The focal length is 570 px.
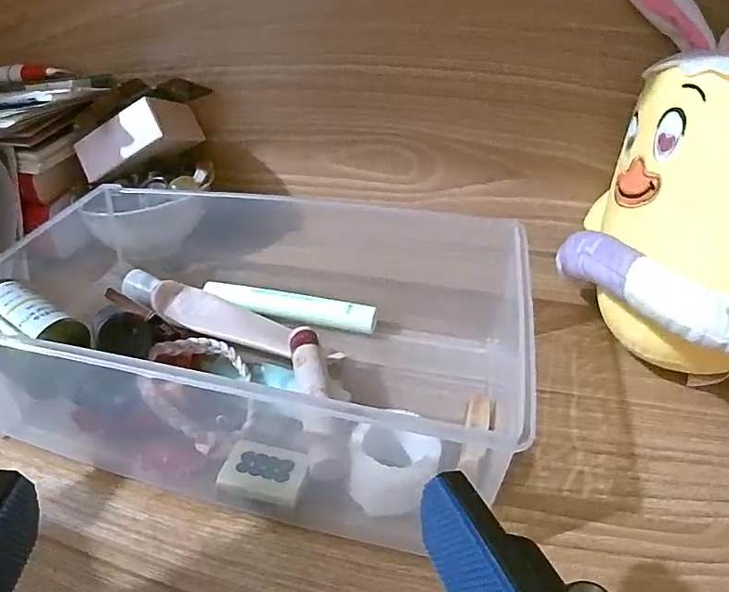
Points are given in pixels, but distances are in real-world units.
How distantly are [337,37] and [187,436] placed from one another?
0.986 feet

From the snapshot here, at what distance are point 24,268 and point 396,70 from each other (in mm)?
277

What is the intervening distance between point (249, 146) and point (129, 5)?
0.154 metres

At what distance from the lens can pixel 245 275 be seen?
34.8cm

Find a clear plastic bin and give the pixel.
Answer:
(510, 310)

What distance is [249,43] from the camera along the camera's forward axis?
0.393 metres

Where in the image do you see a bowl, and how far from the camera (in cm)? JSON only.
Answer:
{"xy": [142, 221], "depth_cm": 34.2}

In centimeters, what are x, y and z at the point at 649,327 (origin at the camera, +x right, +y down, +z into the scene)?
(14.9, 1.3, 27.0)

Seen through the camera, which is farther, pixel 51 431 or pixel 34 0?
pixel 34 0

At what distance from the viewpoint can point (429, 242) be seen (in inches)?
12.27

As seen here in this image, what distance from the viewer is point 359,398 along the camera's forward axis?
28.9 cm

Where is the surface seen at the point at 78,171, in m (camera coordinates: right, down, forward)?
(-0.215, -0.100, 0.395)

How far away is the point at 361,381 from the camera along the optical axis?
0.301 meters

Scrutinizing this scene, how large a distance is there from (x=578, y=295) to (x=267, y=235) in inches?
8.47

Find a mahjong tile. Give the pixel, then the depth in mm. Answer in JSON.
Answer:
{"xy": [263, 470], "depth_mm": 202}

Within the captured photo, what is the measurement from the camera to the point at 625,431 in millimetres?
271

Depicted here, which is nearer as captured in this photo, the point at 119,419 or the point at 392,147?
the point at 119,419

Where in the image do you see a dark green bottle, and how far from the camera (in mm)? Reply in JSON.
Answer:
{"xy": [27, 310], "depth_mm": 224}

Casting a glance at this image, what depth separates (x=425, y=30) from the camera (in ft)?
1.202

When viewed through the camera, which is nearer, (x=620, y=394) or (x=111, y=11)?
(x=620, y=394)

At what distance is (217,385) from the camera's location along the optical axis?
0.593ft
